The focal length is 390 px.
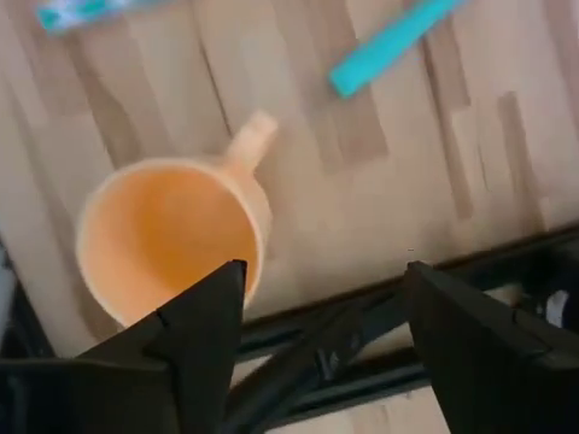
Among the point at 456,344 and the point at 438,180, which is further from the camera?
the point at 438,180

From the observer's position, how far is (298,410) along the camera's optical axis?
0.899 ft

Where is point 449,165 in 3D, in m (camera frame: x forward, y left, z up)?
(0.251, -0.103, 0.033)

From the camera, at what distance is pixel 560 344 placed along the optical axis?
0.207 feet

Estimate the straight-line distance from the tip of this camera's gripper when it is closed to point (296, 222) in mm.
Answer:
157

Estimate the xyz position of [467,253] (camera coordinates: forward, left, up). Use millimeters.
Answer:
(261, -120, -25)

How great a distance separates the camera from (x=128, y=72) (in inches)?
9.97

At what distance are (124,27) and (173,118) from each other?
0.063m

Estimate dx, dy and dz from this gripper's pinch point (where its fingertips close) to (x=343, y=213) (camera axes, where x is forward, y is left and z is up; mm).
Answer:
(152, -23, 21)

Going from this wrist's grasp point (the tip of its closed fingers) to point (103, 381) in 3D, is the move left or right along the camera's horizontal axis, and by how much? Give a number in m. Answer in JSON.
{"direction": "left", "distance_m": 0.031}

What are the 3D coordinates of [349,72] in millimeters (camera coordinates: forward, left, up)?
(233, -36, 86)

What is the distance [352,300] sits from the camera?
259 millimetres

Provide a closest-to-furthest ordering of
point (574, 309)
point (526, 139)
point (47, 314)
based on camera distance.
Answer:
point (574, 309) → point (526, 139) → point (47, 314)

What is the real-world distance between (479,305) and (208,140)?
8.40 inches

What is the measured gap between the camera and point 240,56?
0.808ft

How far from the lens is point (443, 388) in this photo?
86 millimetres

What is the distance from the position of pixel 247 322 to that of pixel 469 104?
0.207 m

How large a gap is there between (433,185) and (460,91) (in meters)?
0.060

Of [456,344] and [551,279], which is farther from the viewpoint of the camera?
[551,279]

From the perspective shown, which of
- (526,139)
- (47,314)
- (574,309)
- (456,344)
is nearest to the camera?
(456,344)

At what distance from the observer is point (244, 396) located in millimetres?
193

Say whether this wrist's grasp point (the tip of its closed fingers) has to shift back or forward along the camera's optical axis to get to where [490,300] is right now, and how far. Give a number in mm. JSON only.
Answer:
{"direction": "back", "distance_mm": 29}

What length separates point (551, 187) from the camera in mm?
249

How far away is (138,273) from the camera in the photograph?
0.871 ft

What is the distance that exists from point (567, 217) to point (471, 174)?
7.1 cm

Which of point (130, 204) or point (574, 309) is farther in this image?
point (130, 204)

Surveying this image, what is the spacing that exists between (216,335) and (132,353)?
2.1 cm
